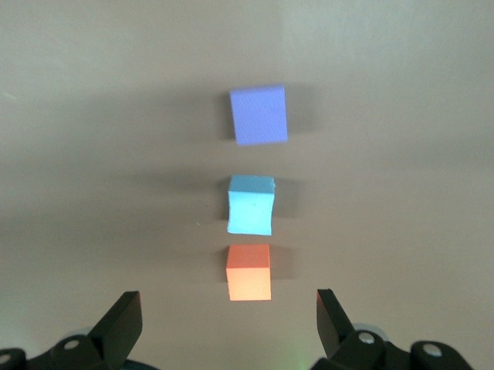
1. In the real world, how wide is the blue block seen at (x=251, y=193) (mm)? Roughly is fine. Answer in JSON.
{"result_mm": 57}
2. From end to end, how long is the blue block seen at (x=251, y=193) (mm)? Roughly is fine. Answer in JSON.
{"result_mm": 83}
